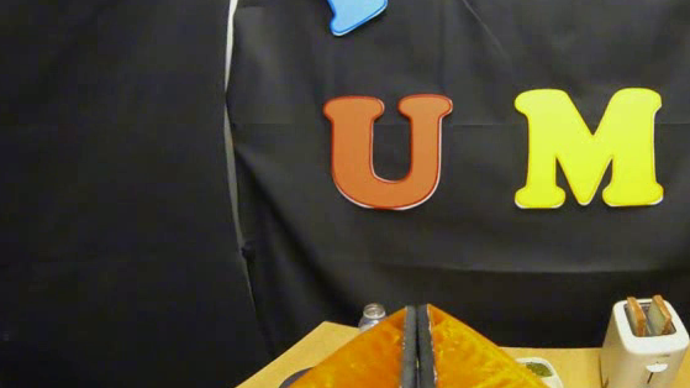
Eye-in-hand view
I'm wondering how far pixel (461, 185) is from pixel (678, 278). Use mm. 584
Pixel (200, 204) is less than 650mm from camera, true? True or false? false
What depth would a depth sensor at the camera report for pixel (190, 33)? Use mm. 915
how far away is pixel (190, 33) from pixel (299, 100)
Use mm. 367
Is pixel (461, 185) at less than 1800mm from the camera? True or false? true
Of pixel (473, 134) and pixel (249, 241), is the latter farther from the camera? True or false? true
